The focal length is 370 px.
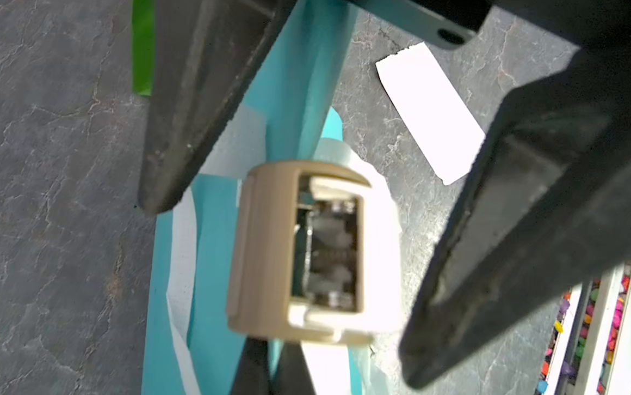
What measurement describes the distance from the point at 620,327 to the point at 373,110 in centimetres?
29.4

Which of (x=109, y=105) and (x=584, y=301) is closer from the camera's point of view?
(x=109, y=105)

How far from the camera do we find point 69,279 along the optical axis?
0.919 feet

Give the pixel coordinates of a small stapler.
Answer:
(301,255)

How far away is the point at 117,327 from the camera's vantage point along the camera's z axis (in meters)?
0.285

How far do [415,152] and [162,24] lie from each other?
13.36 inches

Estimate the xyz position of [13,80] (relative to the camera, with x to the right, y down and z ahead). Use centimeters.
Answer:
(-27.5, -9.8, 28.8)

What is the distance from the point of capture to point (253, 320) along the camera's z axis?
0.077 meters

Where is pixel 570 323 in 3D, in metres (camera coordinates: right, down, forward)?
(0.236, 0.107, 0.403)

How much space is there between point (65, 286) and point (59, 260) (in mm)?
20

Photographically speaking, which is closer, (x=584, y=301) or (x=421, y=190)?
(x=421, y=190)

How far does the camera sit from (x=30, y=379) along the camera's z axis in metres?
0.264

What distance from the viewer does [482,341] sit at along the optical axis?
0.238ft

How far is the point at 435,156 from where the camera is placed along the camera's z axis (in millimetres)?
380

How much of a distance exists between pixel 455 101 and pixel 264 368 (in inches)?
14.65

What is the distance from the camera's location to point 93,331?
28.0 cm

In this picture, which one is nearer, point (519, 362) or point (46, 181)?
point (46, 181)

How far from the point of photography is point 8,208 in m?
0.274
